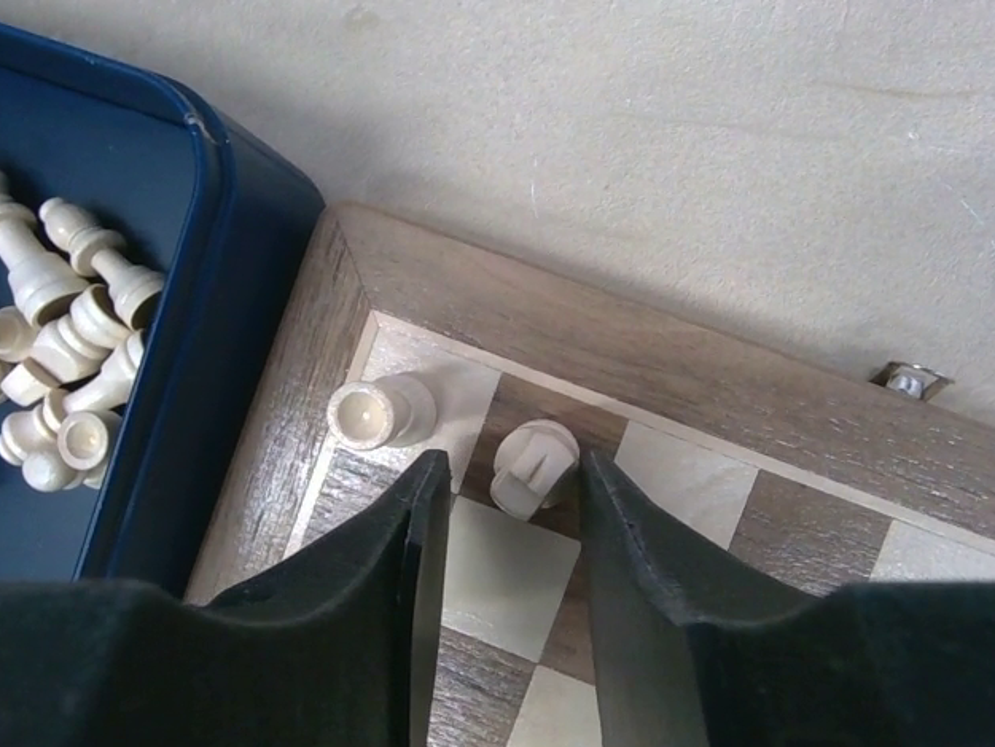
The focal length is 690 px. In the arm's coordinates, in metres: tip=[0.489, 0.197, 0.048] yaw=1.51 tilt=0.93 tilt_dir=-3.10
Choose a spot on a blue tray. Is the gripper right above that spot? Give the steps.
Blue tray: at (97, 134)
Spot straight below the gripper: (513, 464)
Gap right in the image ≈ -0.121 m
Gap up in the image ≈ 0.088 m
Image right, in the arm's axes = (cos(yaw), sin(yaw)) = (cos(1.51), sin(1.51)) = (0.061, 0.998)
Image up, in the arm's axes = (-sin(yaw), cos(yaw)) = (-0.998, 0.061)
Move = gap right × image right + gap up × image up = -0.121 × (0.061, 0.998) + 0.088 × (-0.998, 0.061) = (-0.095, -0.115) m
New position = tip + move = (0.489, 0.197) + (-0.095, -0.115) = (0.394, 0.082) m
Distance to move = √((-0.095)² + (-0.115)²) = 0.149 m
Lined up (within 0.02 m)? 0.149 ≥ 0.02, so no
